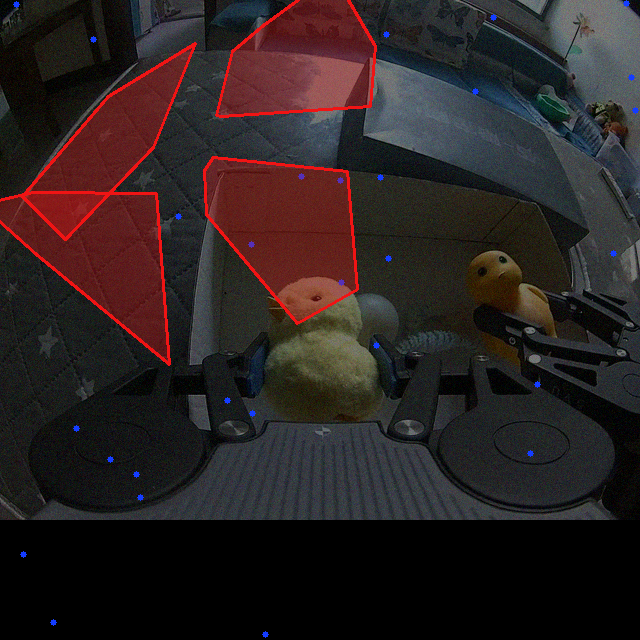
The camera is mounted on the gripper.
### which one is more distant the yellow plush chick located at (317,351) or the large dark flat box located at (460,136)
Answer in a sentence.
Of the yellow plush chick located at (317,351) and the large dark flat box located at (460,136), the one farther from the camera is the large dark flat box.

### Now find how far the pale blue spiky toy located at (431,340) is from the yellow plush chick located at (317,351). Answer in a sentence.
Measured in 3D, the distance from the yellow plush chick located at (317,351) to the pale blue spiky toy located at (431,340) is 10.7 cm.

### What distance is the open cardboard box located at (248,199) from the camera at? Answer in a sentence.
The camera is separated from the open cardboard box located at (248,199) by 19.8 cm.

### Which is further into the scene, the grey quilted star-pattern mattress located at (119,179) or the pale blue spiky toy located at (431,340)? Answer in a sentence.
Of the grey quilted star-pattern mattress located at (119,179) and the pale blue spiky toy located at (431,340), the one farther from the camera is the grey quilted star-pattern mattress.

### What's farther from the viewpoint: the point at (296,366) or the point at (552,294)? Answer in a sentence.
Of the point at (296,366) and the point at (552,294), the more distant from the viewpoint is the point at (552,294).

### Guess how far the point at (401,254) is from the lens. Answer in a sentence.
Looking through the camera, the point at (401,254) is about 24.5 cm away.

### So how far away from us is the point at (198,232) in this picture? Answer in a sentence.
The photo places the point at (198,232) at a depth of 23.0 cm.

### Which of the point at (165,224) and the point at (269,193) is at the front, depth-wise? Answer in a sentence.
Between the point at (165,224) and the point at (269,193), the lens is nearest to the point at (269,193).

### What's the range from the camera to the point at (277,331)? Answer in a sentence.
The point at (277,331) sits 13.0 cm from the camera.

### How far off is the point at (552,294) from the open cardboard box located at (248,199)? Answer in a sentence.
A string stretched from the open cardboard box located at (248,199) to the point at (552,294) would measure 23.1 cm.

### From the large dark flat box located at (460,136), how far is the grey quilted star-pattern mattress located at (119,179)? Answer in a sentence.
The estimated distance from the grey quilted star-pattern mattress located at (119,179) to the large dark flat box located at (460,136) is 34.0 cm.

